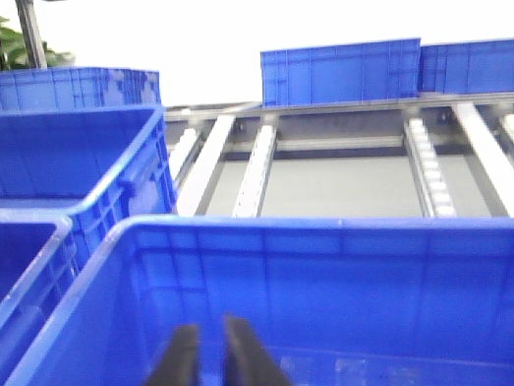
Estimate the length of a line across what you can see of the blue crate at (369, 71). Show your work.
True size ≈ 42.1 cm
Edges: (262, 79), (417, 67)
Apparent size = √((417 − 262)² + (79 − 67)²) = 155 px
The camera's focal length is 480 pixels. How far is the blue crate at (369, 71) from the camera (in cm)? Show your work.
Depth = focal length × true size ÷ apparent size = 480 × 42.1 ÷ 155 = 130.4 cm
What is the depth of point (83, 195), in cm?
87.0
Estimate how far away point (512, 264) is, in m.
0.409
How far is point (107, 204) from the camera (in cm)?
56.2
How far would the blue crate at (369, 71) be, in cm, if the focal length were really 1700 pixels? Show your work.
Depth = focal length × true size ÷ apparent size = 1700 × 42.1 ÷ 155 = 461.7 cm
